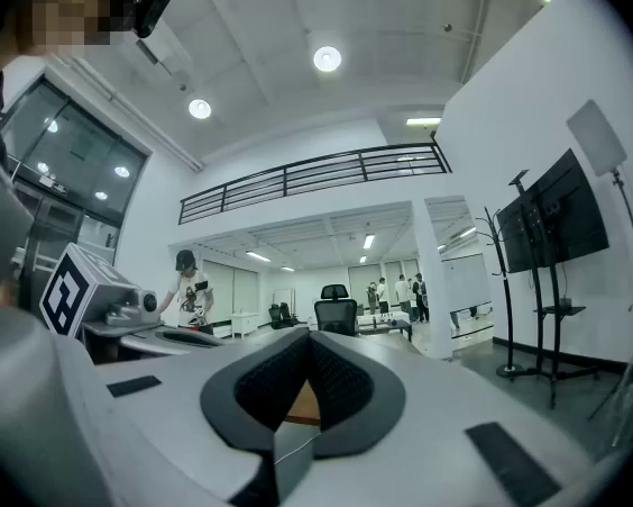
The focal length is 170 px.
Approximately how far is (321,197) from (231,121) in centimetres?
312.7

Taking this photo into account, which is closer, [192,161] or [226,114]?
[226,114]

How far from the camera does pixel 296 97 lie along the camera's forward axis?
9.664 feet

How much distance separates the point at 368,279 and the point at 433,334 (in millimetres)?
3529

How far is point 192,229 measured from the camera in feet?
10.272

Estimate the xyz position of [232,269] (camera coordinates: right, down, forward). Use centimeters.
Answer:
(-295.0, 57.3, 563.9)

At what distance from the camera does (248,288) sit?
5.870m

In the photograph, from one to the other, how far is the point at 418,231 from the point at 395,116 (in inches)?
134.34

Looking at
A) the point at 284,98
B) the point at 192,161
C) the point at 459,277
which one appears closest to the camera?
the point at 459,277

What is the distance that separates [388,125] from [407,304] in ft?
16.830

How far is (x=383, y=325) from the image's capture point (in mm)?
2280

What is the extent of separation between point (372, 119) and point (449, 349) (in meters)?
4.471

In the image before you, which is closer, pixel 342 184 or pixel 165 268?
pixel 342 184

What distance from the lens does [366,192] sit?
2.453 metres

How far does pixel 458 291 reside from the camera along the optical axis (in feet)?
7.493

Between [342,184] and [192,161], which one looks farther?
[192,161]

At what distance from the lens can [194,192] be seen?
3.676m

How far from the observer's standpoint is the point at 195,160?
357.3 cm

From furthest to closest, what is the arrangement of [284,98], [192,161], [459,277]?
[192,161]
[284,98]
[459,277]

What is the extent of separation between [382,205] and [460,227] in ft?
11.340

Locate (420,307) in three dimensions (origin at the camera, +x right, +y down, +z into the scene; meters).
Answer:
(3.175, 1.672, 4.656)

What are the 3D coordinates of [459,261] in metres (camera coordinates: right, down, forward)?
(2.396, 0.153, 2.369)

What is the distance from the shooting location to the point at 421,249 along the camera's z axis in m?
2.228
